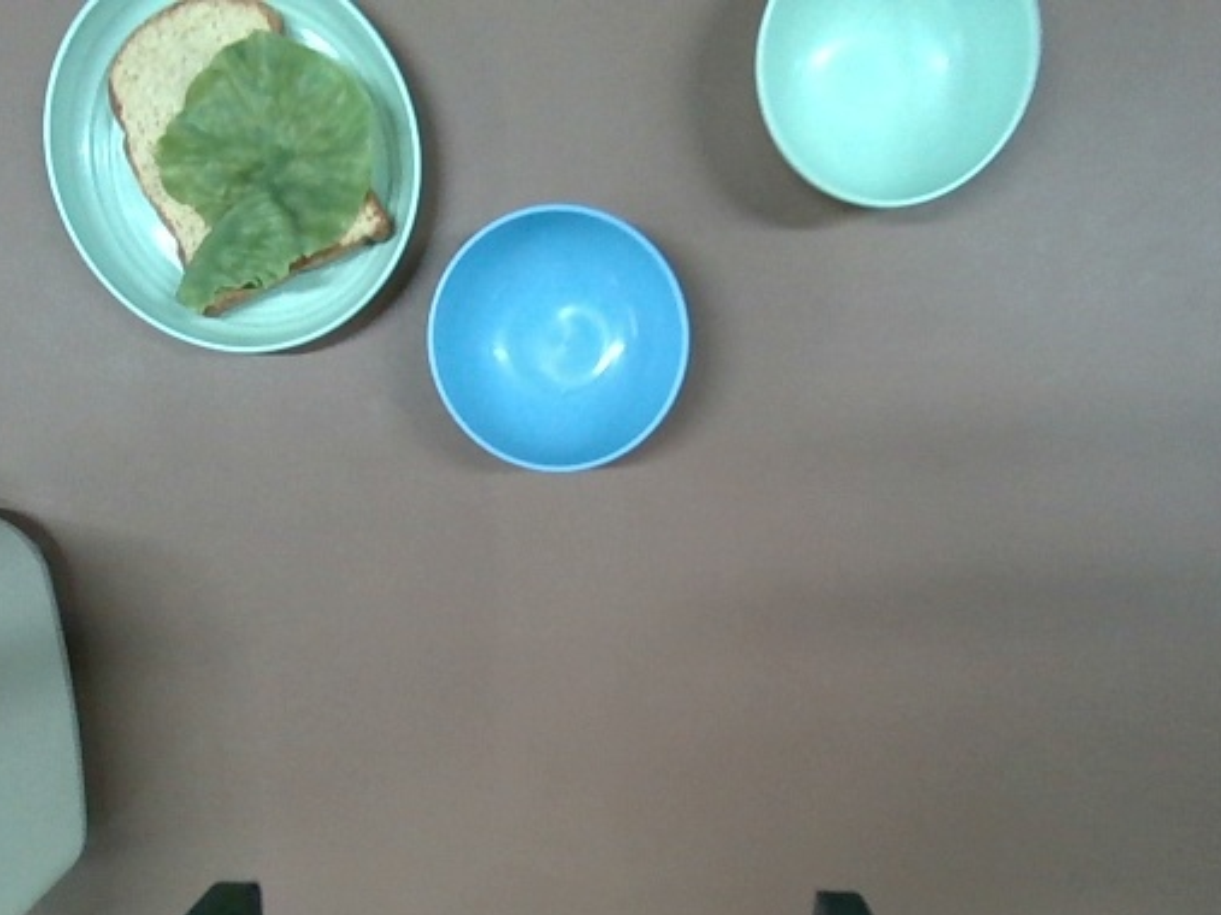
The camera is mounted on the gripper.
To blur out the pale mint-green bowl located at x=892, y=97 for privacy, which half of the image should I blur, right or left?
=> right
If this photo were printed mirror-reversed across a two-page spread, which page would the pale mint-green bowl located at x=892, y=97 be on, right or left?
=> left
